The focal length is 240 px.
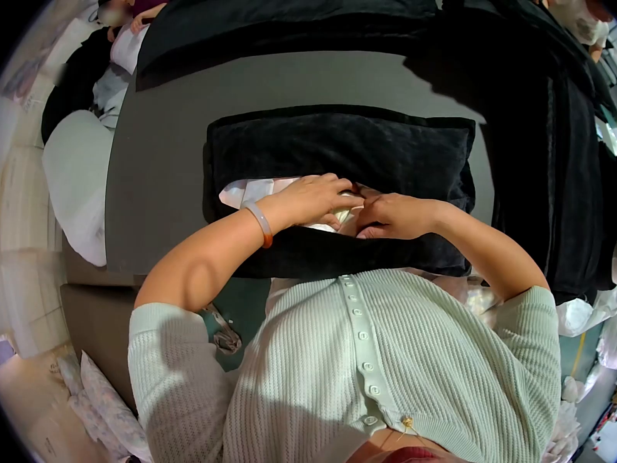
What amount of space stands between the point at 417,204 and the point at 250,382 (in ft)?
0.904

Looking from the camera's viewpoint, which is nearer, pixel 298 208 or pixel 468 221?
pixel 468 221

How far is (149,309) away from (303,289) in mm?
242

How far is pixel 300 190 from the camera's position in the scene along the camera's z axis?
13.87 inches

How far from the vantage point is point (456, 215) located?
0.252 metres

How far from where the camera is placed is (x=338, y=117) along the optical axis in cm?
37.8

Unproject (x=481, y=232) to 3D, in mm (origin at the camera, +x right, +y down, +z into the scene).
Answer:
(213, -1, 237)

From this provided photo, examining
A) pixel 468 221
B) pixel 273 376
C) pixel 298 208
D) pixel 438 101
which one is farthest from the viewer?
pixel 438 101

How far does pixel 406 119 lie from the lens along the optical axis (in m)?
0.402

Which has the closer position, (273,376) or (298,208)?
(273,376)

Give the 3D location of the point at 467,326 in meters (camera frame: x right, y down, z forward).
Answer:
(0.175, 0.105, 0.204)

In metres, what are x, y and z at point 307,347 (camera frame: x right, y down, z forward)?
(-0.003, 0.115, 0.217)

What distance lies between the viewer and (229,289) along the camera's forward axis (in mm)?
1401

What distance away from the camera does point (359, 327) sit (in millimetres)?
237

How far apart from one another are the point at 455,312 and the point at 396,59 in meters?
0.615

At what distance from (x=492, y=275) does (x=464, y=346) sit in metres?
0.119

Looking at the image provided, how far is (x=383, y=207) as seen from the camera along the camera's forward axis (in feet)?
0.952

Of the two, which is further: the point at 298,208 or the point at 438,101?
the point at 438,101

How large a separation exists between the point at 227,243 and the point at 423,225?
234 millimetres

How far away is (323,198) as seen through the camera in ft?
1.146

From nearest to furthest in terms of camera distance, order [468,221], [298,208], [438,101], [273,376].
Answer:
[273,376]
[468,221]
[298,208]
[438,101]

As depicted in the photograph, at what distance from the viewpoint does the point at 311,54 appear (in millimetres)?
510

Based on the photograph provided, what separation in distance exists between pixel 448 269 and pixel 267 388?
411 mm
